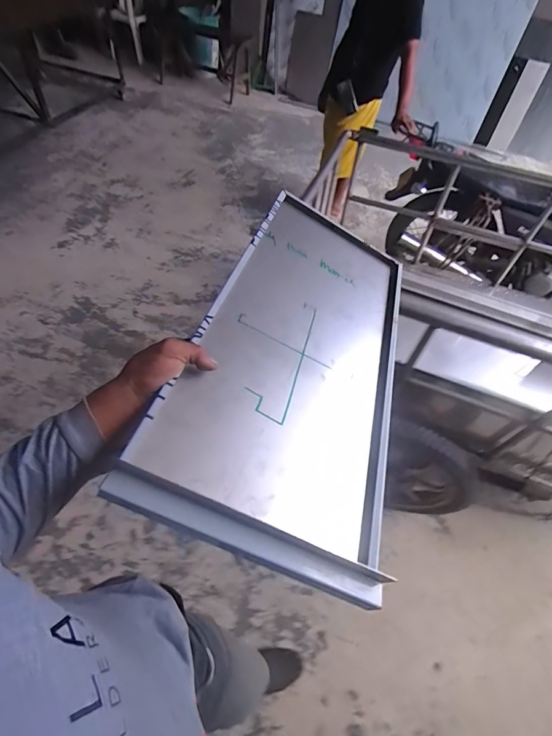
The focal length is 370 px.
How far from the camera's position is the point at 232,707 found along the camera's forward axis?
686 mm

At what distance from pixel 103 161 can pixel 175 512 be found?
2.377 m

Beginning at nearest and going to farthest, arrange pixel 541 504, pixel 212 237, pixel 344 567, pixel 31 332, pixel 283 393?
pixel 344 567, pixel 283 393, pixel 541 504, pixel 31 332, pixel 212 237

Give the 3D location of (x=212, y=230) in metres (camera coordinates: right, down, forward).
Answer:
(-0.375, -0.817, 2.201)

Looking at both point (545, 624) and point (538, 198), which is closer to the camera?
point (545, 624)

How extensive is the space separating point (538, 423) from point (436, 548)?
1.863ft

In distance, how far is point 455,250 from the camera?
65.79 inches

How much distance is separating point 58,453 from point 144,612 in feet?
0.855

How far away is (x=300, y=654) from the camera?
114.2 centimetres

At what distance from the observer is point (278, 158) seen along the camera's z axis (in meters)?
2.524

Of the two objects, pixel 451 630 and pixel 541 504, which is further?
pixel 541 504

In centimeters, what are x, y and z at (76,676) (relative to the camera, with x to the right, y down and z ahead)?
(-12.1, 18.7, 22.4)

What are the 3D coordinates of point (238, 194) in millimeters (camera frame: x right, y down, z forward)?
(-233, -1072, 2285)

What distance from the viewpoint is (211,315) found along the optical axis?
500 mm

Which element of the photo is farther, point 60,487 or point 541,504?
point 541,504

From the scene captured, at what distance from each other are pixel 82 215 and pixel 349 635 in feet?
7.533

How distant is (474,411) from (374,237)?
1.294 meters

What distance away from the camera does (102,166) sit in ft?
6.965

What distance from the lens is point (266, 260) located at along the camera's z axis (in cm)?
61.1

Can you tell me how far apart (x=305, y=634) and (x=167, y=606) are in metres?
0.864

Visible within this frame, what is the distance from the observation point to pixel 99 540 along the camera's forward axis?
1.257m

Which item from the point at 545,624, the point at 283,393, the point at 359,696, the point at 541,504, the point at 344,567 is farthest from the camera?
the point at 541,504

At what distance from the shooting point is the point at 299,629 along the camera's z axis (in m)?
1.176
